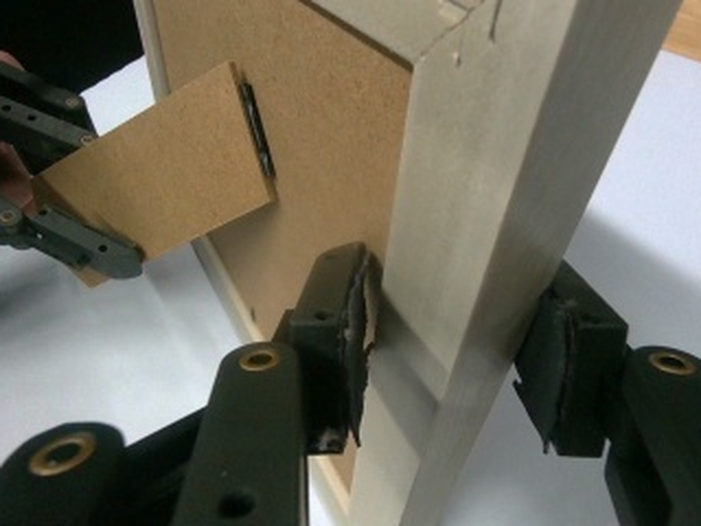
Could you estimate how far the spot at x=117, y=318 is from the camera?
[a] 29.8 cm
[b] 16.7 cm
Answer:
[a] 29.8 cm
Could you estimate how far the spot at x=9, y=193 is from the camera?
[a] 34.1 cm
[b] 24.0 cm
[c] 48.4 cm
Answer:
[b] 24.0 cm
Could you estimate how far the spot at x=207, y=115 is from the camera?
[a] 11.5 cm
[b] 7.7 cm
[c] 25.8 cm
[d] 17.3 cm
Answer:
[d] 17.3 cm
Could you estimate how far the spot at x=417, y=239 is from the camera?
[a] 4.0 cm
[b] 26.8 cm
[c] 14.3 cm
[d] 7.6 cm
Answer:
[d] 7.6 cm
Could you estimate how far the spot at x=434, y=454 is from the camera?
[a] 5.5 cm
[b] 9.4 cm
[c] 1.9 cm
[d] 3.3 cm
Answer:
[b] 9.4 cm
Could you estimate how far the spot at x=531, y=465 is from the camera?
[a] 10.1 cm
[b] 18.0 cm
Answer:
[b] 18.0 cm
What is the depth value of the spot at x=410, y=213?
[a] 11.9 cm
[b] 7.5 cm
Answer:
[b] 7.5 cm
